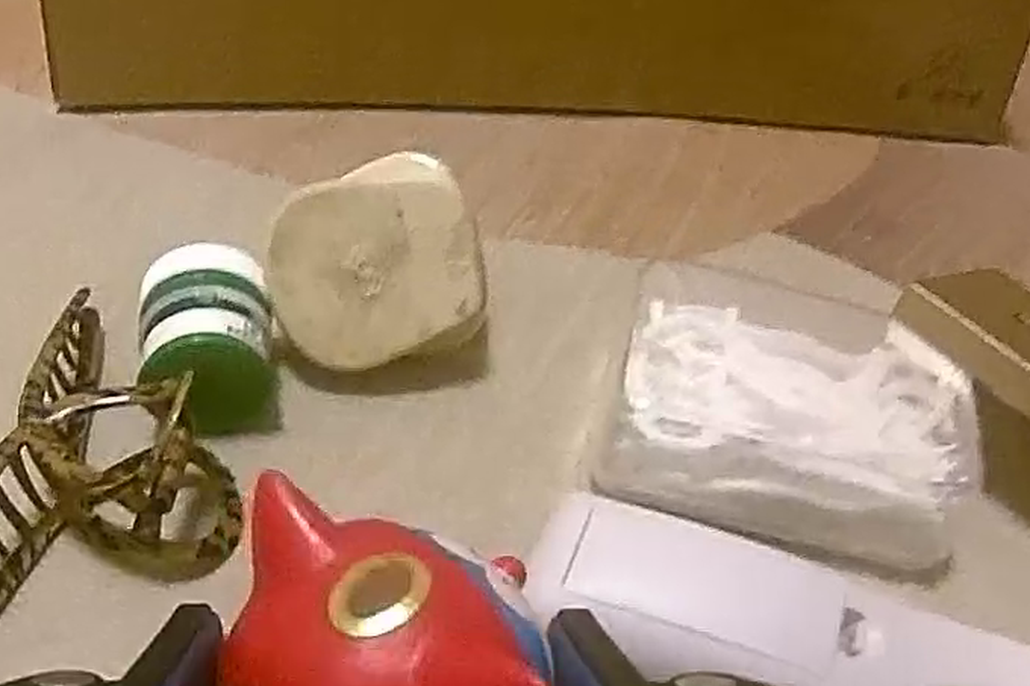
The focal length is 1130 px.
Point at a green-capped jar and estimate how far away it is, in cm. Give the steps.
Position in the image: (200, 338)
Edges: (195, 242), (213, 436)
Size in pixels = √((213 - 195)² + (436 - 242)²) = 195 px
True size ≈ 4.4 cm
Depth = focal length · true size / size in pixels = 1130 · 4.4 / 195 = 25.5 cm
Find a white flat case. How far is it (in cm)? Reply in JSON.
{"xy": [811, 638], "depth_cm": 20.1}
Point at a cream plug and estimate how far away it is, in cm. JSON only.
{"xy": [376, 280], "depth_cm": 25.7}
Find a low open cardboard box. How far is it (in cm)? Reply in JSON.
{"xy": [541, 43], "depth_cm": 34.1}
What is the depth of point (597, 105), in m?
0.359
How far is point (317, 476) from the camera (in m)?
0.249
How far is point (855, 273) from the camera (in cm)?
31.4
